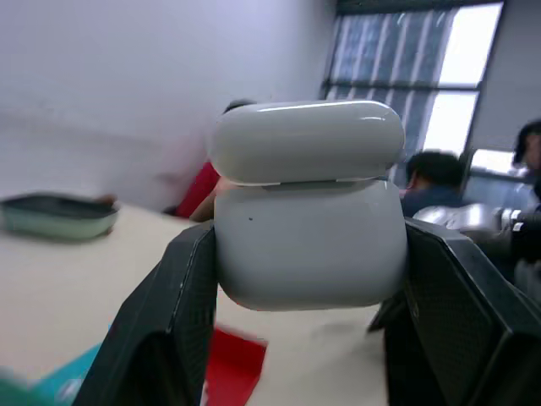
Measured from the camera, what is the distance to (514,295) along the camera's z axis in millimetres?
60

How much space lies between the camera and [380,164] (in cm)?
8.6

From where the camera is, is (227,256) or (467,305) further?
(227,256)

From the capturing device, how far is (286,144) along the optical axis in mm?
83

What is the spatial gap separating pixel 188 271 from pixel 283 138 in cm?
3.9

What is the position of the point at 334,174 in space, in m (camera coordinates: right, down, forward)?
(0.017, -0.008, 0.087)

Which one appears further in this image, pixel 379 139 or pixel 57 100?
pixel 57 100

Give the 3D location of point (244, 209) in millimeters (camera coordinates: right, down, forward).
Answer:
(-7, 1, 89)

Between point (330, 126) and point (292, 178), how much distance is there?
0.016 meters

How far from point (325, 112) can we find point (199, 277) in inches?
1.96

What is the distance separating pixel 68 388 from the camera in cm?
23.3

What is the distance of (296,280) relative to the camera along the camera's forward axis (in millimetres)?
86

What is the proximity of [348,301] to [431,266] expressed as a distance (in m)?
0.022

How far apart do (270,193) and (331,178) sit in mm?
17

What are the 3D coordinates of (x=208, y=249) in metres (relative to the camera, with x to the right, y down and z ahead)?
(-0.016, 0.012, 0.086)

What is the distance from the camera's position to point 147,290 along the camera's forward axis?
0.214ft

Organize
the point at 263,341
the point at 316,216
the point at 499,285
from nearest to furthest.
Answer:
the point at 499,285 < the point at 316,216 < the point at 263,341

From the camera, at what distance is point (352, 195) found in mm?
88

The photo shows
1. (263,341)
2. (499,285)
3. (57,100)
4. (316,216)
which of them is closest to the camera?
(499,285)

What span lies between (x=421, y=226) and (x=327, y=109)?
4.0 centimetres

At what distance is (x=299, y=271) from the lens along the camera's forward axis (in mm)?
85

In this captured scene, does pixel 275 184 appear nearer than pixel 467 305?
No

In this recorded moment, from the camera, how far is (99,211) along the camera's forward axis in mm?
735
